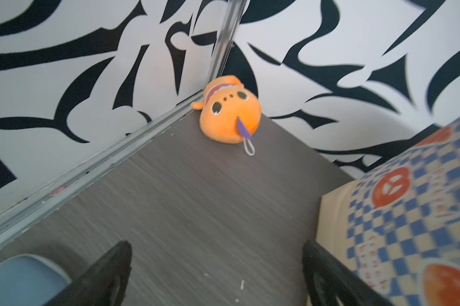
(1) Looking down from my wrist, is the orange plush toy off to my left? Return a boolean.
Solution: false
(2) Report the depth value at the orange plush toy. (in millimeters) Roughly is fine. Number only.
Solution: 312
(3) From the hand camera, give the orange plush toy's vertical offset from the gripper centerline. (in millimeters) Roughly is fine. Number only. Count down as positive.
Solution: -14
